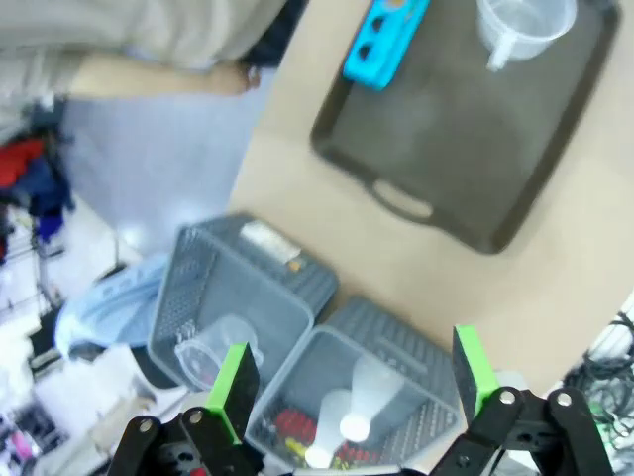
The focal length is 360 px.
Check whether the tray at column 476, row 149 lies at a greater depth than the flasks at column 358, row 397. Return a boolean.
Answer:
False
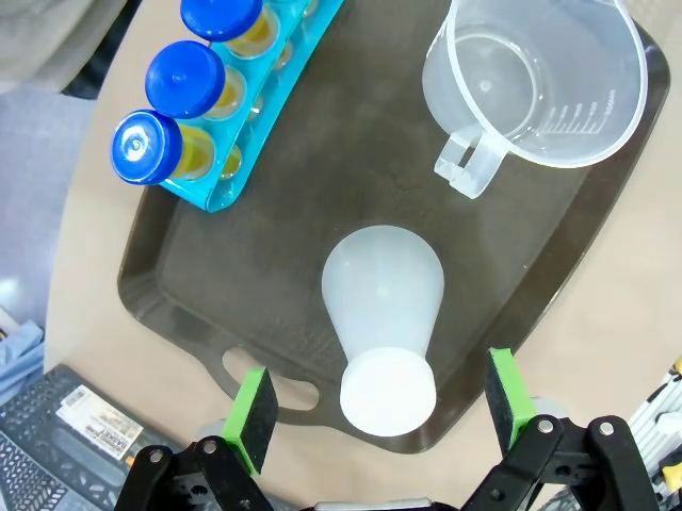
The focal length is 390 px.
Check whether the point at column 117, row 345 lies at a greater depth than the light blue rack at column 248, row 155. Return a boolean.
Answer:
True
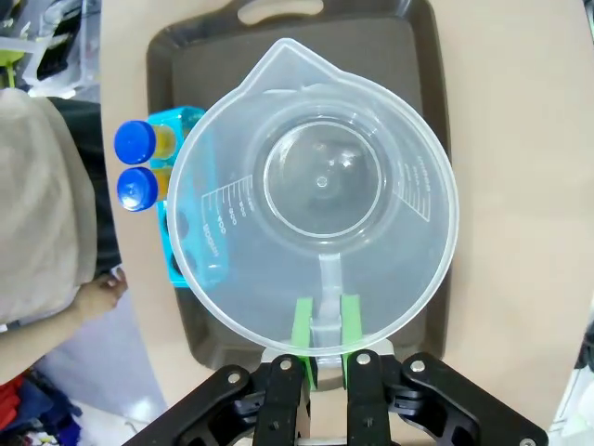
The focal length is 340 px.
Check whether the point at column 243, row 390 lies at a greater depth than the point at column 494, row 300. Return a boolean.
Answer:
False
